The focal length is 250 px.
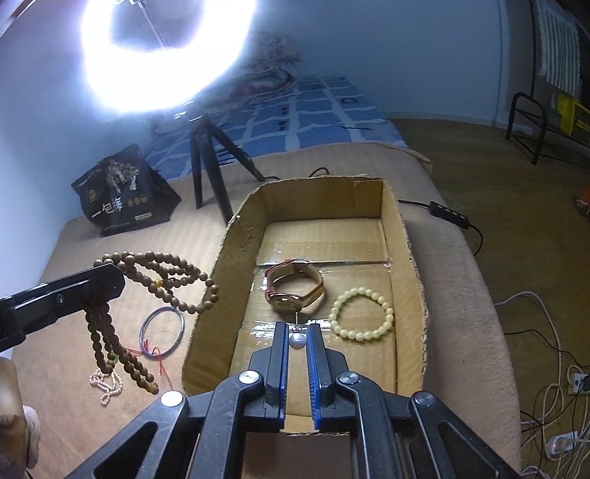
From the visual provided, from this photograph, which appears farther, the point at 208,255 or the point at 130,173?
the point at 130,173

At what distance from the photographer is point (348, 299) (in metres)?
0.242

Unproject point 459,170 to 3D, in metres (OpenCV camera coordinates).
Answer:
(0.754, -0.338, 0.938)

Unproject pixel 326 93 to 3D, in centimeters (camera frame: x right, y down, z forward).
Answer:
(13.3, -61.9, 91.6)

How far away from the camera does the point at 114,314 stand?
293 millimetres

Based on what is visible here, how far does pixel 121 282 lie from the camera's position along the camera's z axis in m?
0.108

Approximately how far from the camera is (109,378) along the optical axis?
0.219 meters

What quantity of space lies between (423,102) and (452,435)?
1.820 m

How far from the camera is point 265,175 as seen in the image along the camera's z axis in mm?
458

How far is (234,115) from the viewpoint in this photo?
0.898 m

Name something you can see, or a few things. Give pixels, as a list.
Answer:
- pearl earring (296, 341)

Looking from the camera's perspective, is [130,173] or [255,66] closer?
[130,173]

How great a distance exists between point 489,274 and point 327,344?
652 millimetres

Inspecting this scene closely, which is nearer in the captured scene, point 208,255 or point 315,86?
point 208,255

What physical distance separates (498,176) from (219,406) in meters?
1.352

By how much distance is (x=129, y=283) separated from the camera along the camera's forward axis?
0.331m

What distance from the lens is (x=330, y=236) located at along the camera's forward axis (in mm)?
306

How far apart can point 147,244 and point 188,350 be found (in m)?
0.297
